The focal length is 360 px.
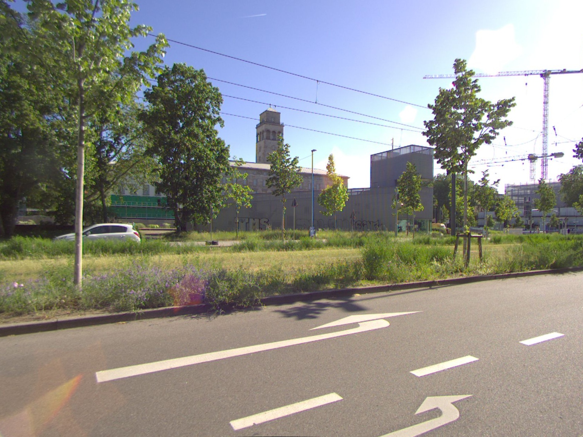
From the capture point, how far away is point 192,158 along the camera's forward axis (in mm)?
36128

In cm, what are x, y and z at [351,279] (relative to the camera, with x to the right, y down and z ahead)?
(131, 128, 783)

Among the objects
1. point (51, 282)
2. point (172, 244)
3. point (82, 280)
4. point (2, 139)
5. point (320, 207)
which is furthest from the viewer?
point (320, 207)

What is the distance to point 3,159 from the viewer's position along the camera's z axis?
27825mm

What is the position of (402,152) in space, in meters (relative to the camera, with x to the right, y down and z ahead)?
(17.23, -9.99, 56.70)

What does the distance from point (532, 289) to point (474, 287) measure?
1236mm

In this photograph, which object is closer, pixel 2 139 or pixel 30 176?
pixel 2 139

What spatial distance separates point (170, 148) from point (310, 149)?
543 inches

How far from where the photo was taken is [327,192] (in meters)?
41.1

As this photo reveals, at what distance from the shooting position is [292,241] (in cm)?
1771

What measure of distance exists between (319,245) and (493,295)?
11234 mm

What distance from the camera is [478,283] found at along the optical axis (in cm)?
838

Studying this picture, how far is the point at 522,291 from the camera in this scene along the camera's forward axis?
7.59m

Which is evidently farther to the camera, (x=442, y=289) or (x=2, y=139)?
(x=2, y=139)

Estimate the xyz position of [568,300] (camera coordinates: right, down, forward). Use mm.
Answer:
(5080, 1459, 6747)

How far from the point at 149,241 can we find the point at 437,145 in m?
11.0

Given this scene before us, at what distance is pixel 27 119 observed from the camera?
26.3 meters

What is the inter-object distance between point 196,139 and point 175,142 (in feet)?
6.52

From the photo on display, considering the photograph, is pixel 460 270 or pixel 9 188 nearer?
pixel 460 270

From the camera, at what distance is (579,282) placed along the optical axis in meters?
8.92

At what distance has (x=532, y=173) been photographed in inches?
1469

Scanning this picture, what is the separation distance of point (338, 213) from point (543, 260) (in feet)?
123

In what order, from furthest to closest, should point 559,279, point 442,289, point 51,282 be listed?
point 559,279 → point 442,289 → point 51,282
